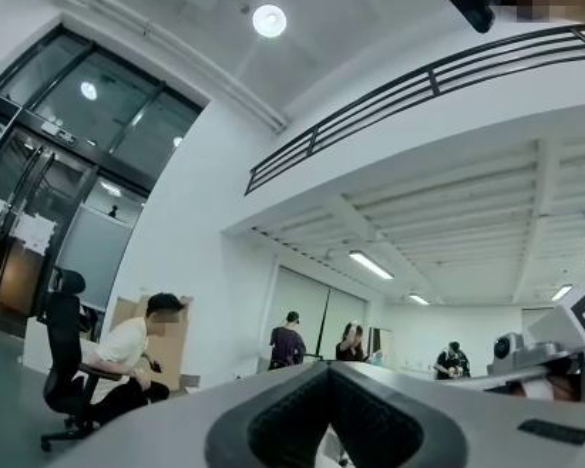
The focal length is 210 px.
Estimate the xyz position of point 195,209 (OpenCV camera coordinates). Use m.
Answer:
(-1.474, -0.383, 3.233)

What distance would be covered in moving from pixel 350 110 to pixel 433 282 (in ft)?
12.51

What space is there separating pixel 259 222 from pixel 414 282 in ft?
11.21

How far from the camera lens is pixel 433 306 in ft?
17.16

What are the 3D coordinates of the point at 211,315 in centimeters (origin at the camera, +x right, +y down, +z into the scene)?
(-125.7, 119.9, 308.0)

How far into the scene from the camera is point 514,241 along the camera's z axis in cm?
189.3

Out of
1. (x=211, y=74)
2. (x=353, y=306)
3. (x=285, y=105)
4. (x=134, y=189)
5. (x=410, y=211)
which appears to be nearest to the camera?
(x=410, y=211)

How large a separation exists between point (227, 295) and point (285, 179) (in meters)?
2.05

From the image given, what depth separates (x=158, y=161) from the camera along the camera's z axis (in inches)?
128.97

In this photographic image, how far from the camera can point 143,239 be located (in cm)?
269.2

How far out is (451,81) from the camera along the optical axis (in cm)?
140.5

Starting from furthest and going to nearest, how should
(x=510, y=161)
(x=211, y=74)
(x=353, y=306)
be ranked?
(x=353, y=306) > (x=211, y=74) > (x=510, y=161)

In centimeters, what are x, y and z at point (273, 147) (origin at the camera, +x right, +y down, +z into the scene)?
(-38.7, -171.7, 420.0)

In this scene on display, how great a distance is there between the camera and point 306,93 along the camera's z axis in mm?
3643

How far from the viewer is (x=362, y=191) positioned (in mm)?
2151

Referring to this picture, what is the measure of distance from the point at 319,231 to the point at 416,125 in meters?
2.14

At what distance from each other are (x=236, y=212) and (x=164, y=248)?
113.2cm

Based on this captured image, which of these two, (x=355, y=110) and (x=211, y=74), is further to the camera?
(x=211, y=74)

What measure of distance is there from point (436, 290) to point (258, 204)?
4578mm

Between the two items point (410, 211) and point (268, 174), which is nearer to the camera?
point (410, 211)

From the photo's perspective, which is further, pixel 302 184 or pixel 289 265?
pixel 289 265

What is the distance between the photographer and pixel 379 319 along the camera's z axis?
6013mm

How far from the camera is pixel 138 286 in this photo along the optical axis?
2.54 metres
